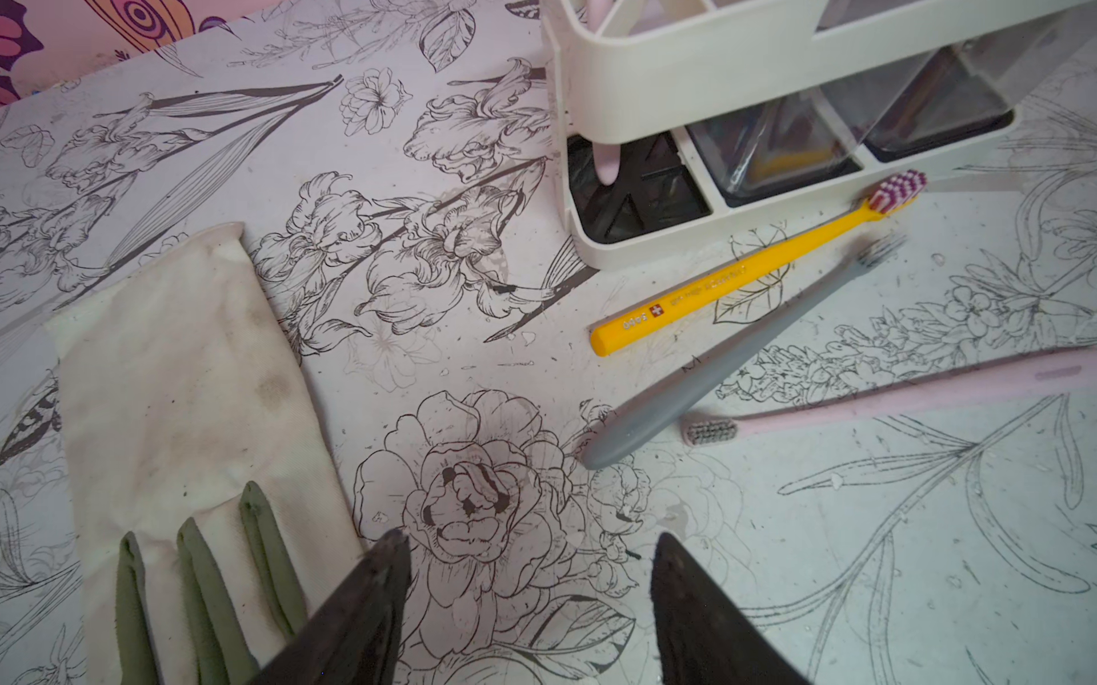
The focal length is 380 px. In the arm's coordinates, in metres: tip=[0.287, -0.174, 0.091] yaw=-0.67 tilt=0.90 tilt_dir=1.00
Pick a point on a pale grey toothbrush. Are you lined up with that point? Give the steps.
Pale grey toothbrush: pixel (653, 412)
Going straight down, the gripper lands at: (552, 537)
Offset right in the picture ≈ 0.047 m
Offset up in the picture ≈ 0.049 m
Picture right, in the arm's axes = (cos(yaw), sin(yaw)) = (cos(-0.67), sin(-0.67)) = (0.784, -0.621)
Picture up, in the arm's axes = (-sin(yaw), cos(yaw)) = (0.621, 0.784)
Move = offset right * picture right + offset up * picture up = 0.047 * (0.784, -0.621) + 0.049 * (0.621, 0.784) = (0.067, 0.009) m
New position = tip + move = (0.287, -0.174) + (0.067, 0.009) = (0.354, -0.165) m
Length of the move = sqrt(0.067^2 + 0.009^2) = 0.068 m
Lined up (within 0.02 m)? 0.068 >= 0.02, so no
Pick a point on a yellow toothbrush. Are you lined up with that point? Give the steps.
Yellow toothbrush: pixel (897, 191)
Going straight down, the gripper lands at: (552, 537)
Offset right in the picture ≈ 0.175 m
Offset up in the picture ≈ 0.145 m
Picture right, in the arm's axes = (cos(yaw), sin(yaw)) = (cos(-0.67), sin(-0.67)) = (0.784, -0.621)
Picture up, in the arm's axes = (-sin(yaw), cos(yaw)) = (0.621, 0.784)
Move = offset right * picture right + offset up * picture up = 0.175 * (0.784, -0.621) + 0.145 * (0.621, 0.784) = (0.227, 0.005) m
New position = tip + move = (0.287, -0.174) + (0.227, 0.005) = (0.514, -0.169) m
Length of the move = sqrt(0.227^2 + 0.005^2) = 0.227 m
Lined up (within 0.02 m)? 0.227 >= 0.02, so no
